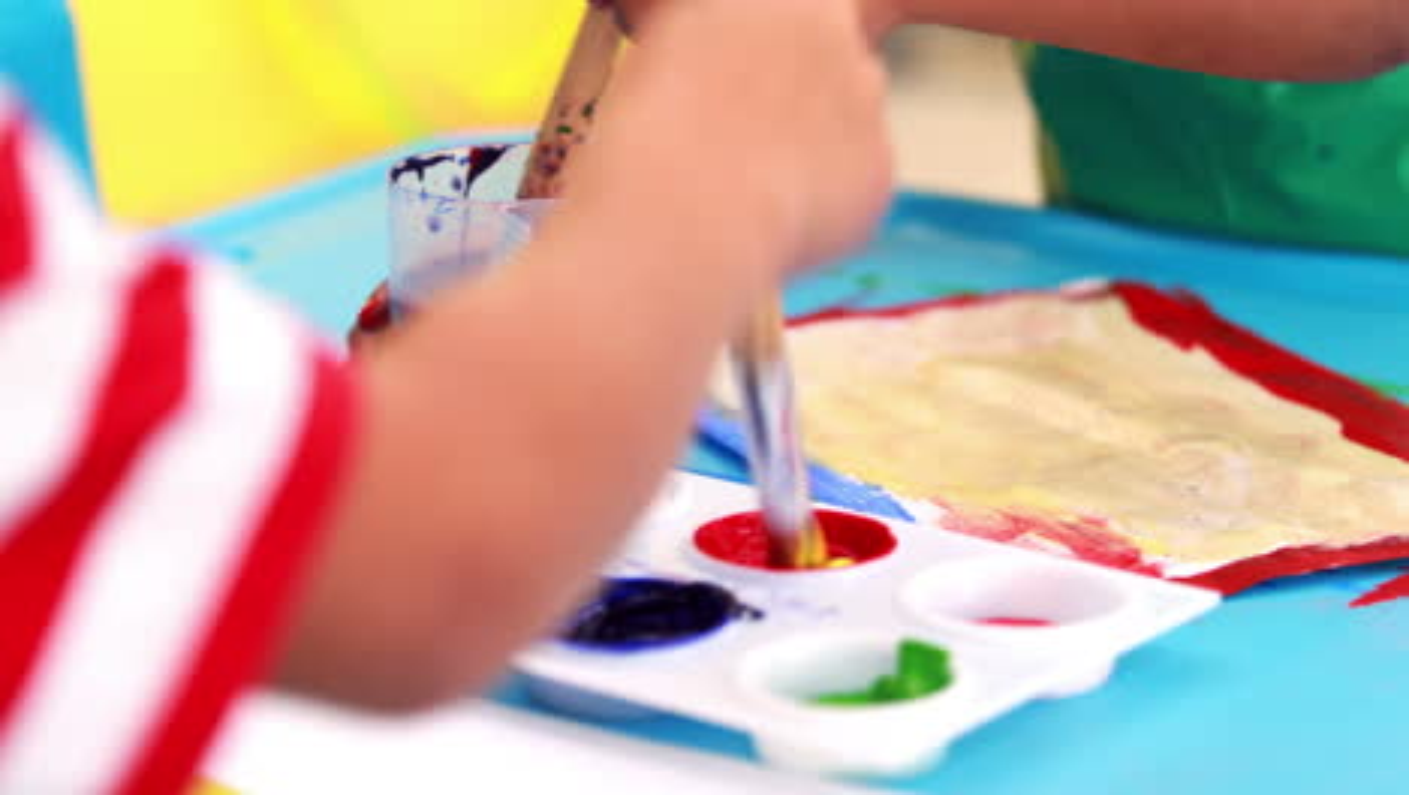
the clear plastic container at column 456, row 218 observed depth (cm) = 73.6
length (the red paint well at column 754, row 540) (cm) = 4.4
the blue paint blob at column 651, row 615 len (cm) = 4.2
